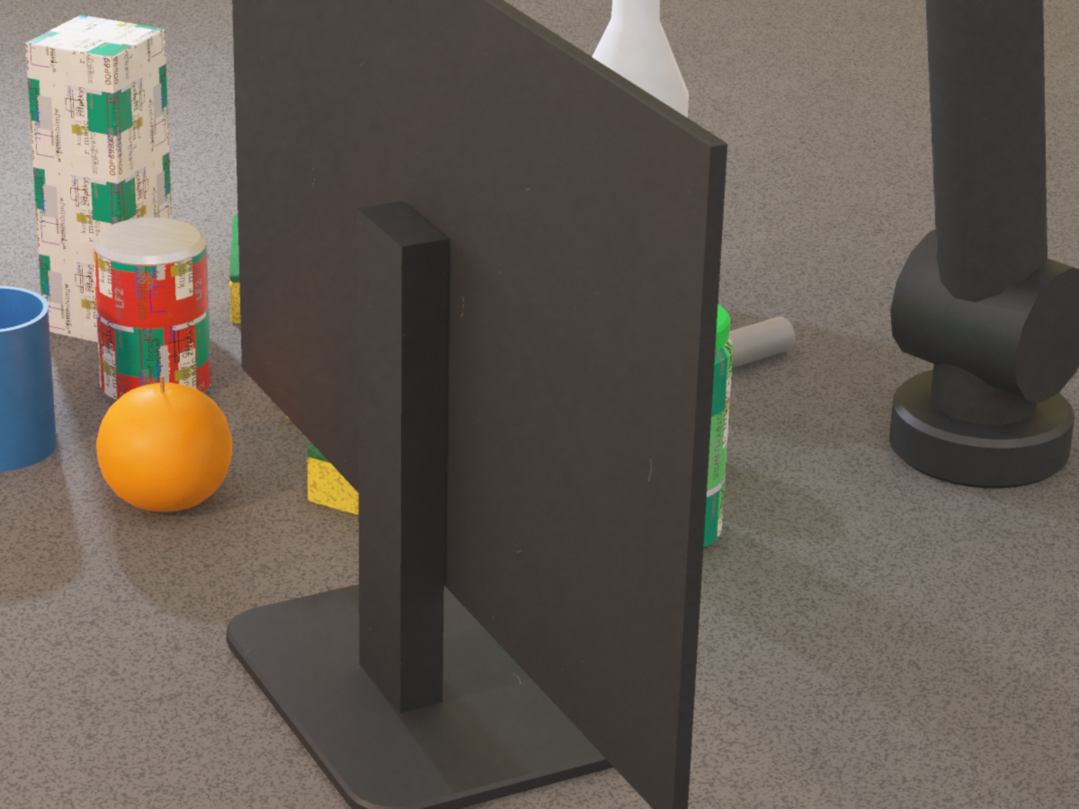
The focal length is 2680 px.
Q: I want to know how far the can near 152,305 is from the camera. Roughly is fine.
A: 174 cm.
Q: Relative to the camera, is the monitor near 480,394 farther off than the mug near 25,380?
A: No.
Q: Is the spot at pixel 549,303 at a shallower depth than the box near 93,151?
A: Yes.
